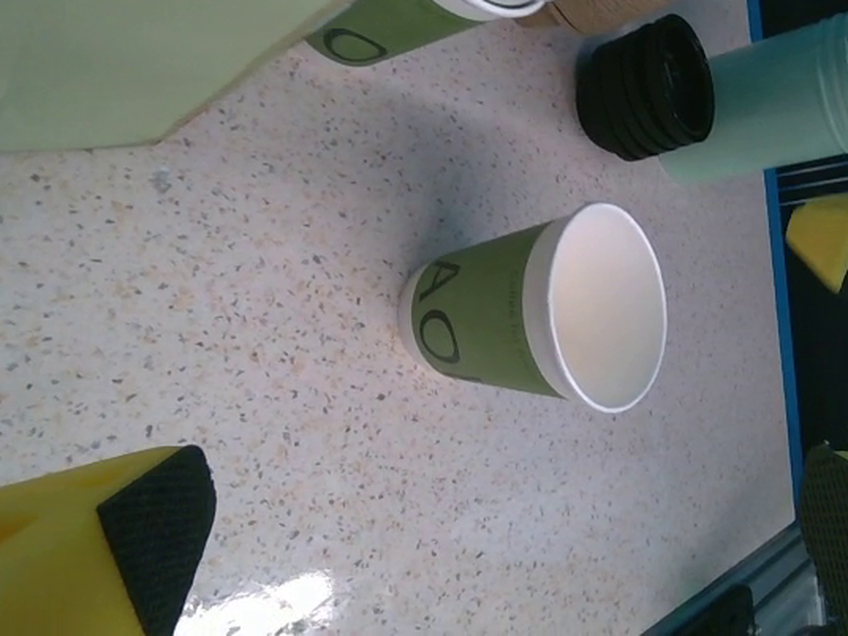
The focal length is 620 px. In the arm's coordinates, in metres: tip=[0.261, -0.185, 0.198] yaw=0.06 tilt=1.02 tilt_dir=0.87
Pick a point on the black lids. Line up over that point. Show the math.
Black lids: at (644, 86)
Going straight down, the gripper lands at: (114, 419)
Offset right in the picture ≈ 0.269 m
Offset up in the picture ≈ 0.205 m
Picture right, in the arm's axes = (cos(yaw), sin(yaw)) = (cos(0.06), sin(0.06)) = (0.998, 0.060)
Picture up, in the arm's axes = (-sin(yaw), cos(yaw)) = (-0.060, 0.998)
Move = offset right × picture right + offset up × picture up = 0.269 × (0.998, 0.060) + 0.205 × (-0.060, 0.998) = (0.256, 0.221) m
Goal = tip + move = (0.261, -0.185) + (0.256, 0.221) = (0.517, 0.036) m
Distance to move = √(0.256² + 0.221²) = 0.338 m
Lined up before moving (within 0.02 m)? 0.338 ≥ 0.02, so no
